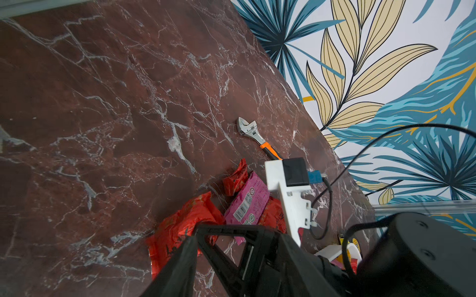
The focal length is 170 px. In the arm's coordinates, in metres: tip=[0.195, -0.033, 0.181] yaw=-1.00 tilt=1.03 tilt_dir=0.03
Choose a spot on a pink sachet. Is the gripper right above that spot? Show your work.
Pink sachet: pixel (247, 203)
Going straight down, the gripper lands at: (150, 226)
Error right in the picture ≈ 0.145 m
Error up in the picture ≈ 0.030 m
Picture right, in the arm's axes = (cos(yaw), sin(yaw)) = (cos(-1.00), sin(-1.00)) = (0.540, -0.841)
Picture up, in the arm's axes = (-sin(yaw), cos(yaw)) = (0.841, 0.540)
Move = error right × picture right + error up × picture up = 0.145 × (0.540, -0.841) + 0.030 × (0.841, 0.540) = (0.104, -0.106) m
Target = tip + move = (0.195, -0.033) + (0.104, -0.106) = (0.299, -0.139) m
Distance to move = √(0.104² + (-0.106)²) = 0.148 m
Lined up (within 0.02 m)? 0.148 ≥ 0.02, so no
